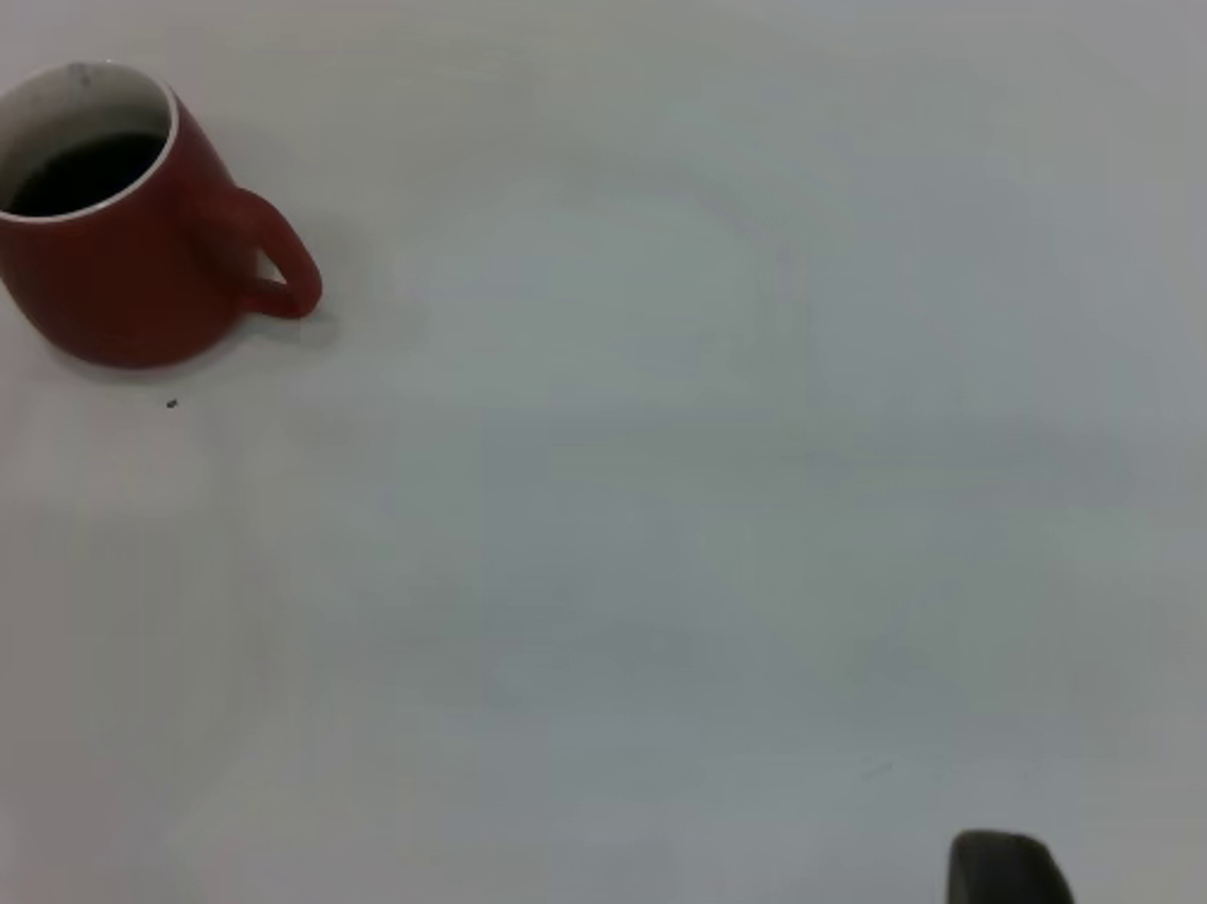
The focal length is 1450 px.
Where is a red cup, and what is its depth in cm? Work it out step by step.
Position in the image: (141, 277)
Opposite edges: (16, 297), (220, 161)
Span in the image = √((220 - 16)² + (297 - 161)²) = 245 px
Actual span ≈ 9.4 cm
Distance from the camera = focal length × actual span / span in the image = 1450 × 9.4 / 245 = 55.6 cm
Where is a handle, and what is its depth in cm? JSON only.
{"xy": [237, 211], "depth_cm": 53.5}
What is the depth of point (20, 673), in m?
0.515
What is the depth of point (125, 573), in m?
0.534
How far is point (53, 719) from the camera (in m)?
0.507
